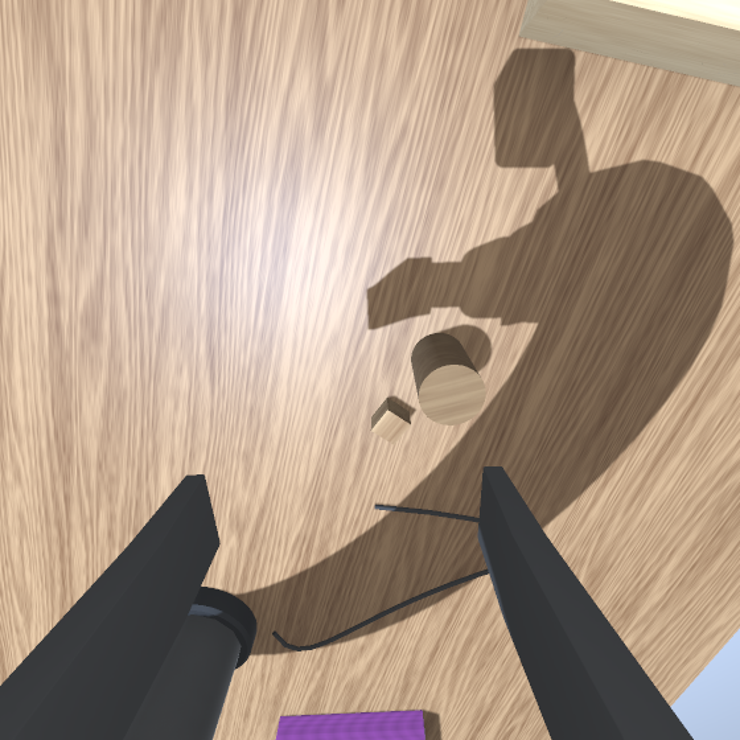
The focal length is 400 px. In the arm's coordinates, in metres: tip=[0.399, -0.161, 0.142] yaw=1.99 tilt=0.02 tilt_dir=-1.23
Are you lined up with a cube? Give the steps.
Cube: pixel (390, 420)
Where the gripper would land: (365, 333)
Error right in the picture ~ 0.014 m
Error up in the picture ~ -0.054 m
Picture right, in the arm's axes = (cos(yaw), sin(yaw)) = (cos(1.99), sin(1.99)) = (-0.407, 0.913)
Picture up, in the arm's axes = (-sin(yaw), cos(yaw)) = (-0.913, -0.407)
Move = error right * picture right + error up * picture up = 0.014 * (-0.407, 0.913) + (-0.054) * (-0.913, -0.407) = (0.044, 0.035) m
New position = tip + move = (0.399, -0.161) + (0.044, 0.035) = (0.443, -0.126) m
Distance to move = sqrt(0.044**2 + 0.035**2) = 0.056 m
Lined up (within 0.02 m)? 0.056 >= 0.02, so no
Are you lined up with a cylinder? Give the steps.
Cylinder: pixel (447, 379)
Where the gripper would land: (365, 333)
Error right in the picture ~ 0.044 m
Error up in the picture ~ -0.010 m
Picture right, in the arm's axes = (cos(yaw), sin(yaw)) = (cos(1.99), sin(1.99)) = (-0.407, 0.913)
Picture up, in the arm's axes = (-sin(yaw), cos(yaw)) = (-0.913, -0.407)
Move = error right * picture right + error up * picture up = 0.044 * (-0.407, 0.913) + (-0.010) * (-0.913, -0.407) = (-0.009, 0.044) m
New position = tip + move = (0.399, -0.161) + (-0.009, 0.044) = (0.390, -0.117) m
Distance to move = sqrt((-0.009)**2 + 0.044**2) = 0.045 m
Lined up (within 0.02 m)? 0.045 >= 0.02, so no
